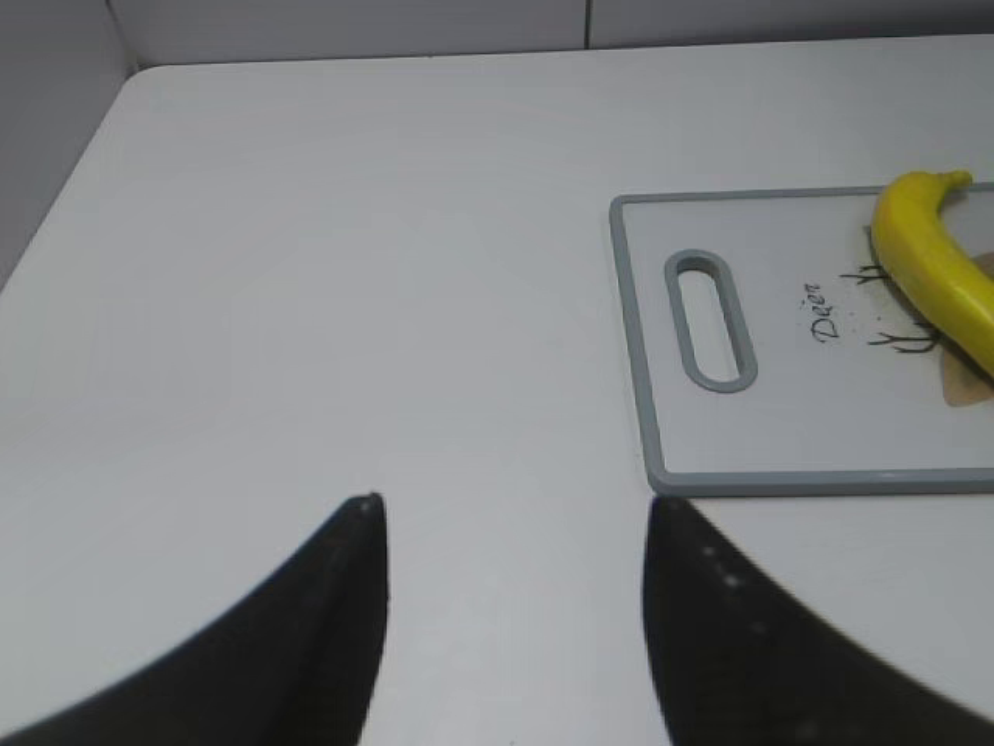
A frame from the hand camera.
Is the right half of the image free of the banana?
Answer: No.
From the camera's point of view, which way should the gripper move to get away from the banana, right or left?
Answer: Left.
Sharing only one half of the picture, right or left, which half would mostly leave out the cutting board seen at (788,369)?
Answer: Left.
